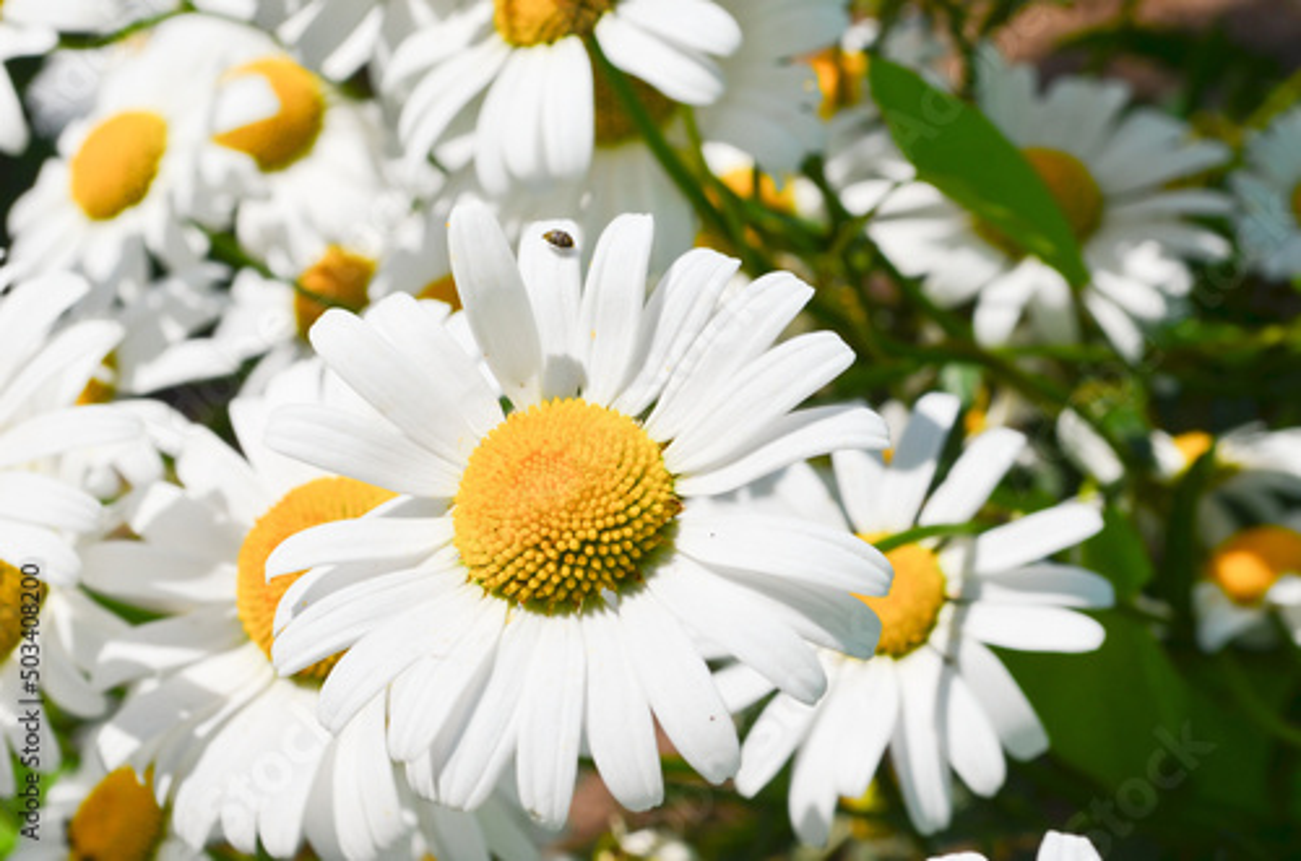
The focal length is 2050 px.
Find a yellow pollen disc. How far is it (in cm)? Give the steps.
Pixel: (563, 505)
Edge pixels: (461, 557), (659, 453)
Apparent size = √((659 − 461)² + (557 − 453)²) = 224 px
Real size ≈ 1.9 cm
Distance = focal length × real size / apparent size = 2050 × 1.9 / 224 = 17.4 cm
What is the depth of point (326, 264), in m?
0.258
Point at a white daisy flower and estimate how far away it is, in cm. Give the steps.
Pixel: (571, 518)
Edge pixels: (388, 747), (779, 274)
Apparent size = √((779 − 388)² + (747 − 274)²) = 614 px
Real size ≈ 5.2 cm
Distance = focal length × real size / apparent size = 2050 × 5.2 / 614 = 17.4 cm
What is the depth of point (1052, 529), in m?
0.193
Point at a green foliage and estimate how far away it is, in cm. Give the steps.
Pixel: (974, 165)
Edge pixels: (872, 66), (1086, 274)
Apparent size = √((1086 − 872)² + (274 − 66)²) = 298 px
Real size ≈ 3.0 cm
Distance = focal length × real size / apparent size = 2050 × 3.0 / 298 = 20.6 cm
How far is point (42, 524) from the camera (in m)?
0.186
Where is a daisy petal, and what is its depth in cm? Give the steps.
Pixel: (495, 300)
Edge pixels: (464, 204), (529, 404)
Apparent size = √((529 − 464)² + (404 − 204)²) = 210 px
Real size ≈ 1.8 cm
Distance = focal length × real size / apparent size = 2050 × 1.8 / 210 = 17.6 cm
